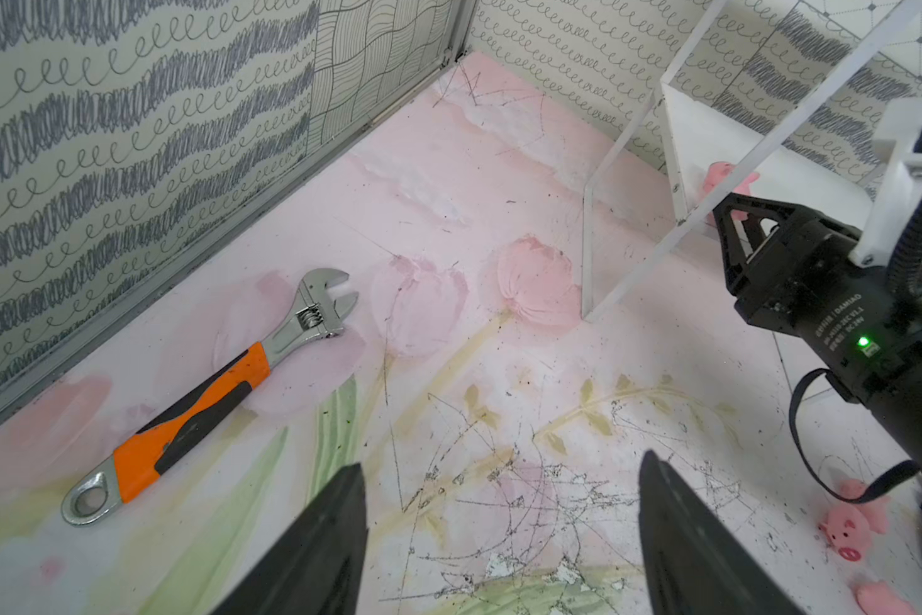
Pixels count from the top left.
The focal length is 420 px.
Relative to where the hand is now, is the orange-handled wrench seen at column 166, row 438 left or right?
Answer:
left
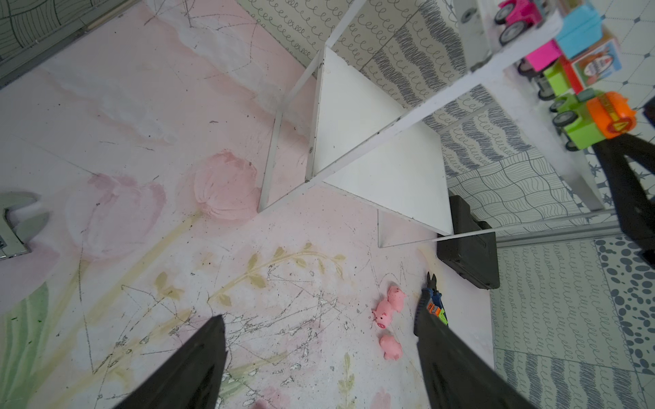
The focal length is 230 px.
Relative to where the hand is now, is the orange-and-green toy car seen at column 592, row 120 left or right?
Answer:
right
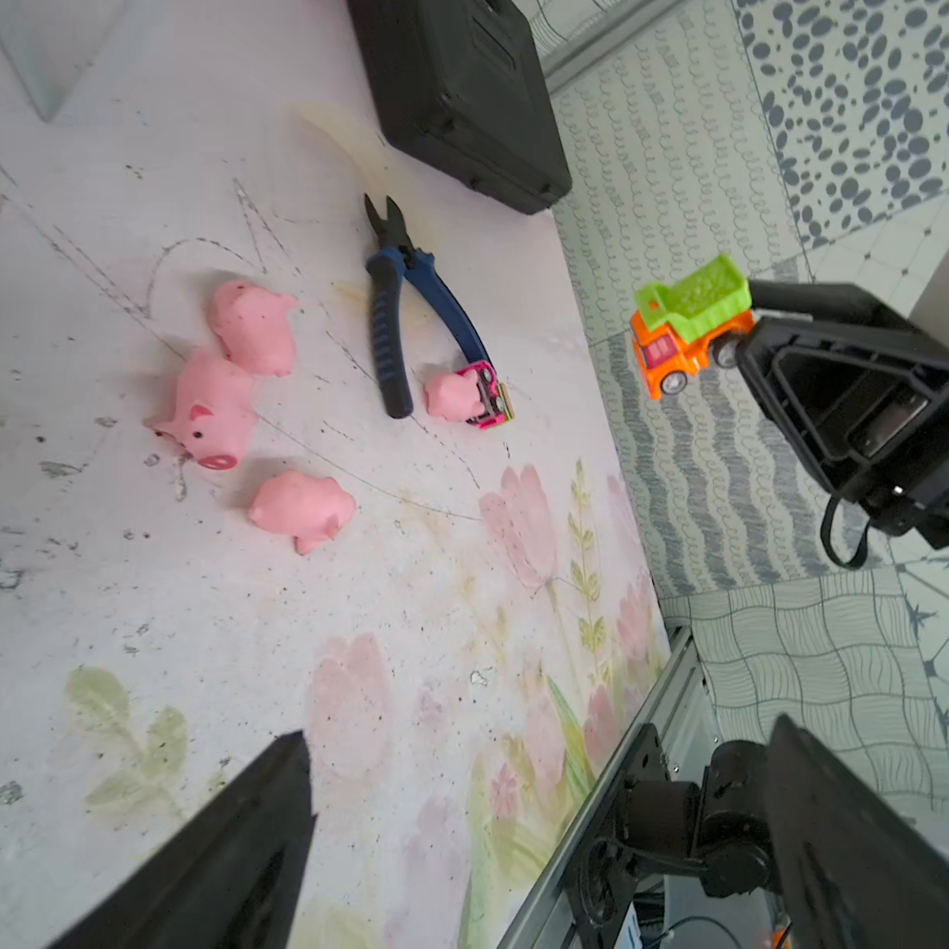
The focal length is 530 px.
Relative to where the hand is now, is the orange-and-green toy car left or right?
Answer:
right
